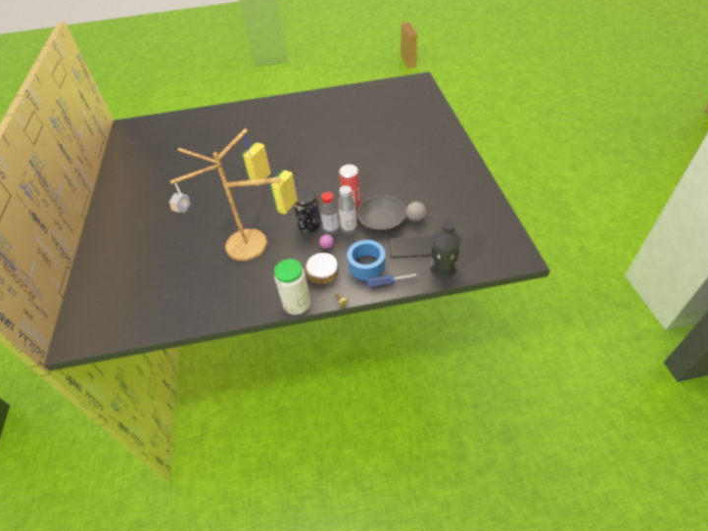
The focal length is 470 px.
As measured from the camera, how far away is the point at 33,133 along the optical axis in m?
1.268

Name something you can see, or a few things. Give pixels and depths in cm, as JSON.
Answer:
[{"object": "jar", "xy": [292, 286], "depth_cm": 110.0}, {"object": "bowl", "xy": [381, 213], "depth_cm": 140.4}, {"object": "bottle", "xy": [445, 251], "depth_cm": 115.3}]

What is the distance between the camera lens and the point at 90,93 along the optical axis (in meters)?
1.676

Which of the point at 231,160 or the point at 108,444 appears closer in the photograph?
the point at 231,160

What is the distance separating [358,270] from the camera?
1.226m

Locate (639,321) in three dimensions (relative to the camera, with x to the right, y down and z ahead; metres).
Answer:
(1.267, 0.249, 2.102)

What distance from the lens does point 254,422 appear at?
1.913 m

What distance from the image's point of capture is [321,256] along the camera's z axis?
1266 mm

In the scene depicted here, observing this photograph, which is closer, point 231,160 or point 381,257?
point 381,257

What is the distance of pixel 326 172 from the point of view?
1549 millimetres

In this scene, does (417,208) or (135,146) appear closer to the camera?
(417,208)

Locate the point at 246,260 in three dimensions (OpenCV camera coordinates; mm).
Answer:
(-301, -15, 1314)

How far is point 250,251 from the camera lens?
132.2 cm

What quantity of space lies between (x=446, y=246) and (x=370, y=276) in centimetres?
21.6

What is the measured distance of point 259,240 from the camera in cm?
134.7

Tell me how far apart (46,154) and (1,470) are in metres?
1.334

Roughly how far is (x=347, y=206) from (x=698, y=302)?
158.7 cm

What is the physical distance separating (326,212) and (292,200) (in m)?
0.170
